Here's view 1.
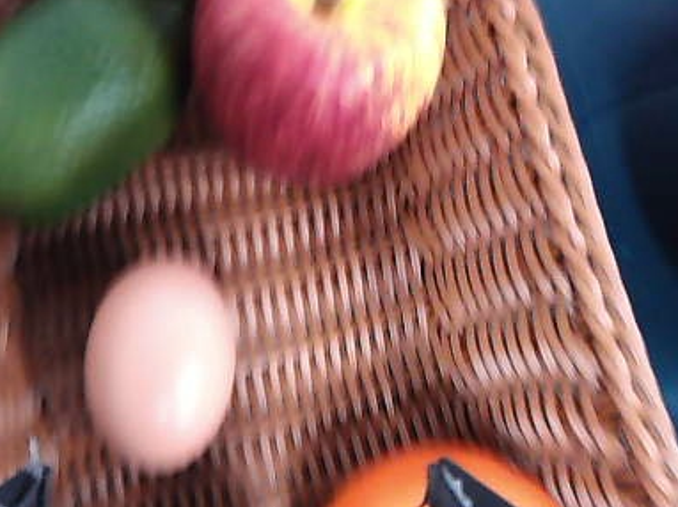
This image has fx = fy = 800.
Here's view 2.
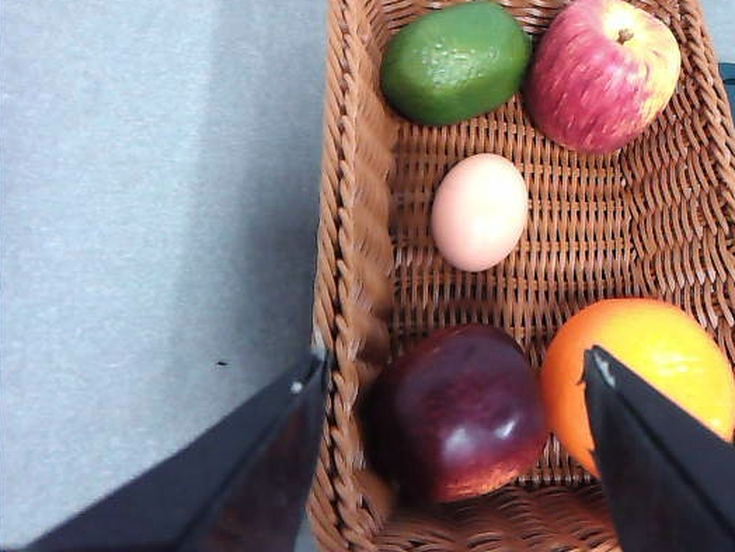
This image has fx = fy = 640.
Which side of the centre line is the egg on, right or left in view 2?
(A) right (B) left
A
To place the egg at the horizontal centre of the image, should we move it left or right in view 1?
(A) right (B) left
A
